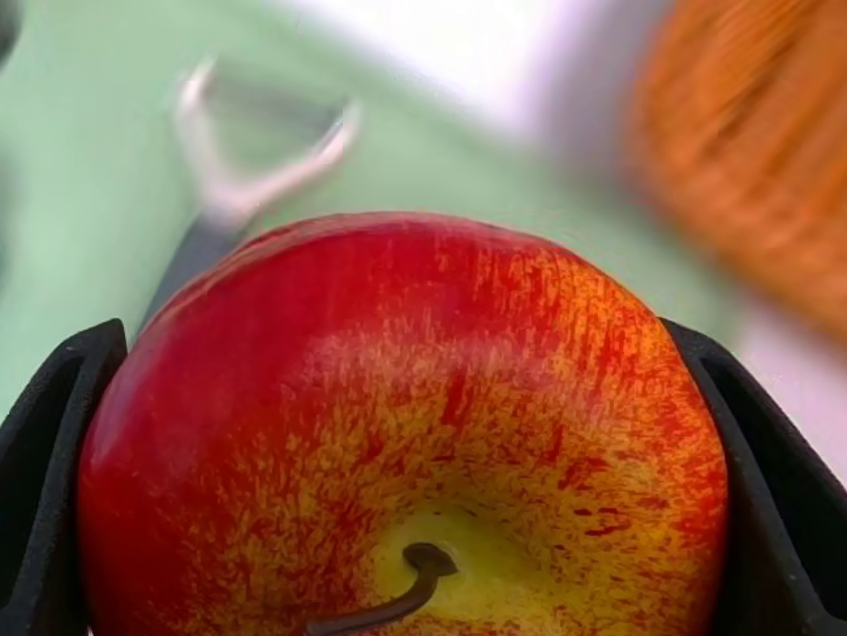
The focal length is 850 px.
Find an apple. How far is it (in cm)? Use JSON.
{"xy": [401, 489], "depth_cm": 8.1}
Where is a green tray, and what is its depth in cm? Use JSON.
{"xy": [136, 9], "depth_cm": 32.9}
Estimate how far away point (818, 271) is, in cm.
21.5
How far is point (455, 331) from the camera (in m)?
0.08
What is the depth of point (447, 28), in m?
0.33
